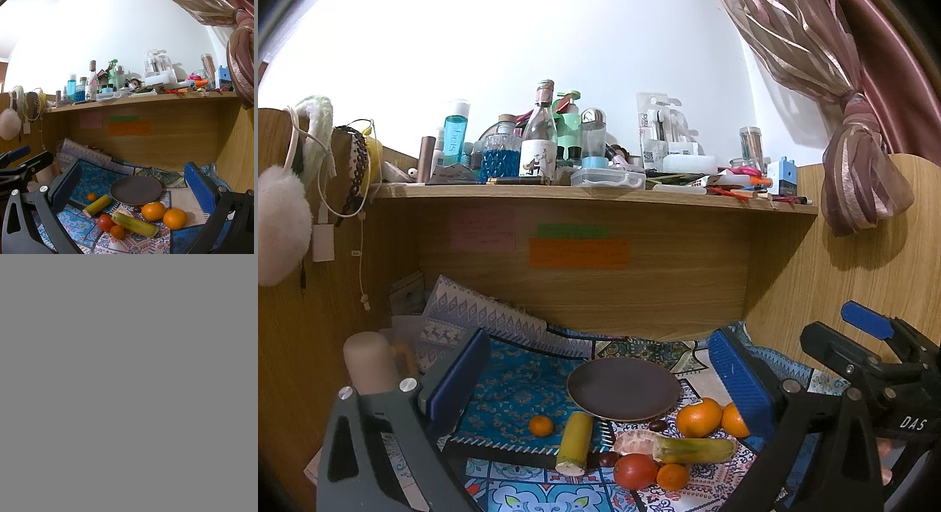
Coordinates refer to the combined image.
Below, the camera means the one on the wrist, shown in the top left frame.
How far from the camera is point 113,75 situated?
46.7 centimetres

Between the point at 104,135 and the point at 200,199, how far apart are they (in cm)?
56.4

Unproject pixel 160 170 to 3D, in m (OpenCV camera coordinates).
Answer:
(0.151, 0.197, 0.504)

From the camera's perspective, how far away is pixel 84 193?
1.338 feet

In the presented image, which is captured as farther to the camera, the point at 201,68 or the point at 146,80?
the point at 201,68

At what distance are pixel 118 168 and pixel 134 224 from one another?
0.34m

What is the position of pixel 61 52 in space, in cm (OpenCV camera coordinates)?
(-49.1, -55.1, 67.2)

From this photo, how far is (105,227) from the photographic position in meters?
0.21

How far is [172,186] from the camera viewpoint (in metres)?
0.43

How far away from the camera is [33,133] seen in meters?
0.42

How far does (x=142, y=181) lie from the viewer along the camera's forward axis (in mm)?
470

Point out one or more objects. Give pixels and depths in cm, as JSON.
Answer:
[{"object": "oranges", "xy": [153, 210], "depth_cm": 24.4}, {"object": "empty plate", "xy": [136, 190], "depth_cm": 41.6}]

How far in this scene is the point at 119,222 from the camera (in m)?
0.21

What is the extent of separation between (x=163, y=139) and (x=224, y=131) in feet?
0.89

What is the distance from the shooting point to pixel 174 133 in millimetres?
492

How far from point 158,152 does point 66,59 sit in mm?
825

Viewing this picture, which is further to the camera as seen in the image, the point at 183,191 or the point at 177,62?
the point at 177,62

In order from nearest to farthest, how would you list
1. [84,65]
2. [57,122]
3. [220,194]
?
1. [220,194]
2. [57,122]
3. [84,65]
